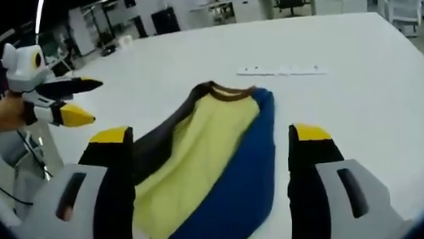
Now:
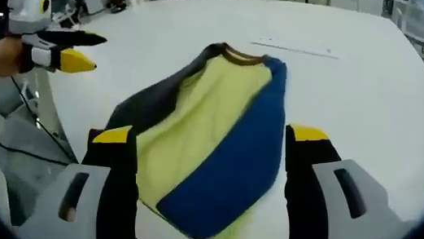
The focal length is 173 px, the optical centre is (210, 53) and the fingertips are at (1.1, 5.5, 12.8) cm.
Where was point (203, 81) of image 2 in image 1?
[194, 124]
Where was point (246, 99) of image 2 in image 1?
[237, 135]
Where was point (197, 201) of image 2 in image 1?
[200, 236]
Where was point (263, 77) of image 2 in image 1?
[251, 111]
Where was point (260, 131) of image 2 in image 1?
[253, 166]
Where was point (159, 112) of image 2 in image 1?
[156, 160]
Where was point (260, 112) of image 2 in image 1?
[251, 147]
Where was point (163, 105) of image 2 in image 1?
[159, 151]
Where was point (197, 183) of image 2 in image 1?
[198, 220]
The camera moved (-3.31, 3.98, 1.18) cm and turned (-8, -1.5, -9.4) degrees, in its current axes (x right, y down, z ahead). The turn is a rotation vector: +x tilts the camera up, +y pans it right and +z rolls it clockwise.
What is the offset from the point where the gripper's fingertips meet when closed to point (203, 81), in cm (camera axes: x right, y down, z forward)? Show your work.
Same point in image 1: (194, 124)
Lens distortion: too large to triangulate
Estimated depth: about 38.2 cm
Right of the camera: about -1.7 cm
Down from the camera: about 6.3 cm
From the fingertips = (right, down, depth) - fingertips = (-1.7, 6.3, 38.2) - (1.1, 5.5, 12.8) = (-2.8, 0.8, 25.4) cm
If I closed now, would that point be between the fingertips? no
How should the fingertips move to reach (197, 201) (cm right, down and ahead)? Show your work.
Same point in image 1: (200, 236)
Lens distortion: too large to triangulate
Estimated depth: about 16.6 cm
Right of the camera: about -1.7 cm
Down from the camera: about 19.6 cm
From the fingertips = (right, down, depth) - fingertips = (-1.7, 19.6, 16.6) - (1.1, 5.5, 12.8) = (-2.8, 14.1, 3.8) cm
If I closed now, would that point be between the fingertips? no
